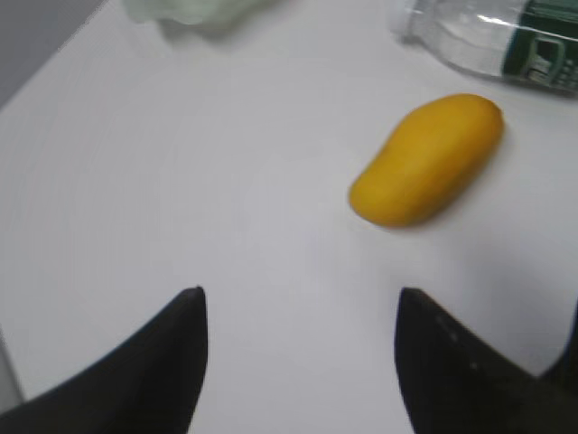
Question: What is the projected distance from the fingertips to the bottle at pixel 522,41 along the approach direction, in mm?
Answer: 188

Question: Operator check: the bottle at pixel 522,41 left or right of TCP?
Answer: right

